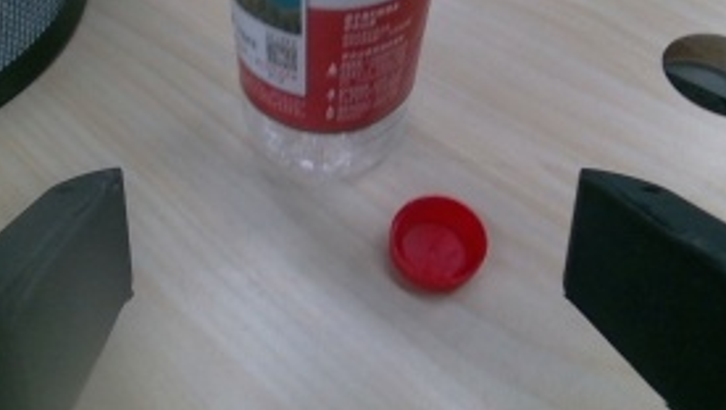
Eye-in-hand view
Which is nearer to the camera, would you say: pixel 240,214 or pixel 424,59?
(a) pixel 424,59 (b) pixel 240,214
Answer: (b)
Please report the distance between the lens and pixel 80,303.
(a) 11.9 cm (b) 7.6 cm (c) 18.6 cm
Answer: (b)
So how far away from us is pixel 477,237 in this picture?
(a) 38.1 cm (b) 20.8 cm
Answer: (b)
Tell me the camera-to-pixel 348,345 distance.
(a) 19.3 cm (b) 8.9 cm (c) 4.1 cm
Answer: (a)
